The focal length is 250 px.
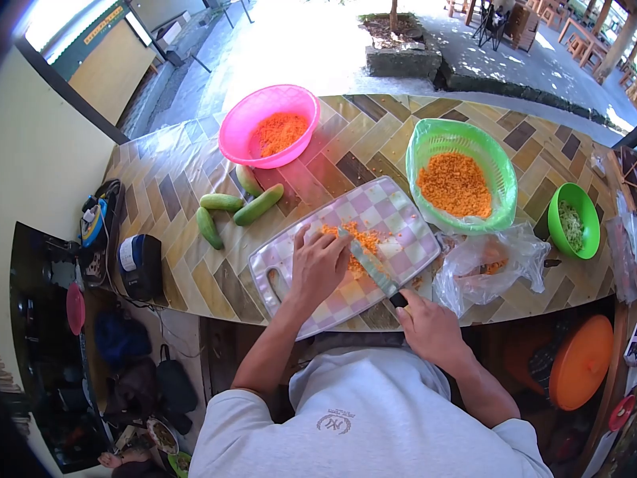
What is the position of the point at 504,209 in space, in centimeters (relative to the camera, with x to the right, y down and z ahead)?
(32.5, -4.9, 33.7)

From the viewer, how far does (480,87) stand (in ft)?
5.656

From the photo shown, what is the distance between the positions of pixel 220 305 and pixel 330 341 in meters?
0.261

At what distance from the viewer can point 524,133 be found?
484 millimetres

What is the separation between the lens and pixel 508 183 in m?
0.358

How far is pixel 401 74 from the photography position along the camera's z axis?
5.845 feet

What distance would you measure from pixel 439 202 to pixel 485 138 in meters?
0.171

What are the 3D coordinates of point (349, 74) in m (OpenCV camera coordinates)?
(0.255, -1.525, 1.889)

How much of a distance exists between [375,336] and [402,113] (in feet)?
1.845

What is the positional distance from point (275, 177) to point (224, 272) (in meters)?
0.250

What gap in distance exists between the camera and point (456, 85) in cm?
182.5

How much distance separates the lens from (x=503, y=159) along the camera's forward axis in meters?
0.363

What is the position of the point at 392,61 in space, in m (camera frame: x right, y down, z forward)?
(0.610, -1.539, 1.646)

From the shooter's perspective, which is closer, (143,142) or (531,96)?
(143,142)

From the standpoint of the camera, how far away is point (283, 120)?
60.0 cm

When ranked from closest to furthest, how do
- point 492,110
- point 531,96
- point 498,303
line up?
point 498,303, point 492,110, point 531,96

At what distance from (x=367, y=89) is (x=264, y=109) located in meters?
1.701

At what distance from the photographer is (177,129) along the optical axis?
69.4cm

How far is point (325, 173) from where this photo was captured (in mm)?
546

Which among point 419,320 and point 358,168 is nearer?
point 419,320

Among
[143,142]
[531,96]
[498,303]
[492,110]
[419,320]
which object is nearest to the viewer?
[419,320]

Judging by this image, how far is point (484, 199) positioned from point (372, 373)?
1.292 ft
